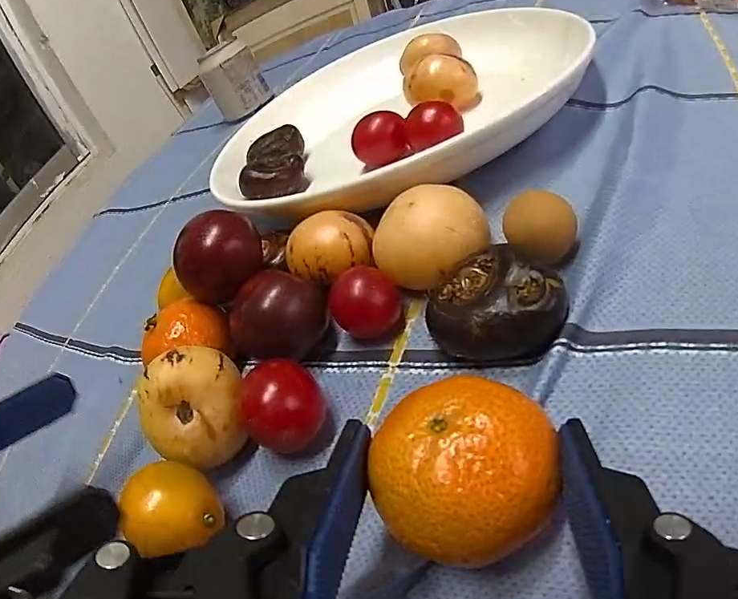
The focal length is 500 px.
The point at 193,418 — depth?
That's 0.164 meters.
From this vantage point, how far off is the point at 707,422?
Depth: 0.108 meters.
Of the point at 357,394 and the point at 535,275, which is a longer way from the camera?
The point at 357,394 is further away.
closest to cam between the point at 504,99 and the point at 51,328?
That's the point at 504,99.
